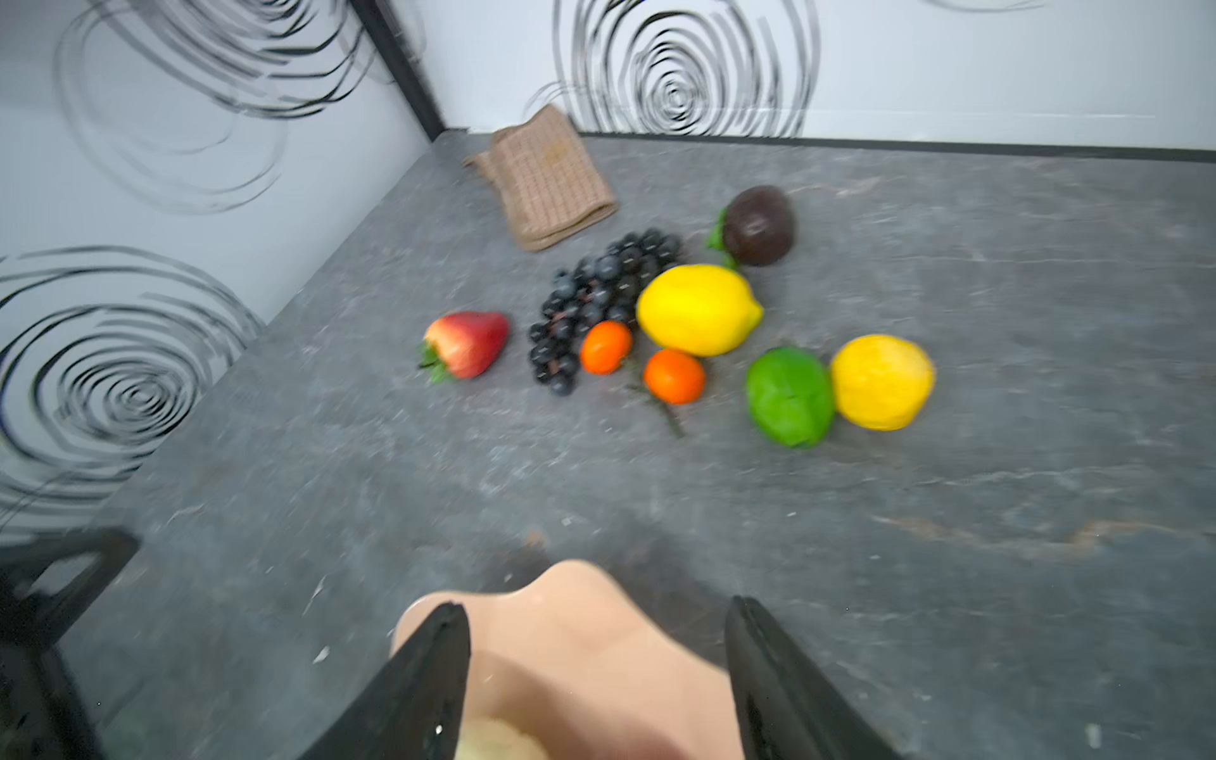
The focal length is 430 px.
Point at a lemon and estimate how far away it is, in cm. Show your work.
Pixel: (698, 310)
Edges: (661, 274), (737, 345)
Size in the image = sqrt((737 - 661)**2 + (345 - 274)**2) = 104 px
Real size ~ 7.4 cm
Distance from the camera = focal length * real size / size in the image = 430 * 7.4 / 104 = 30.6 cm
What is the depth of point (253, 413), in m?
0.47
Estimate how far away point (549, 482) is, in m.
0.33
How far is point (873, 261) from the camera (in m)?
0.34
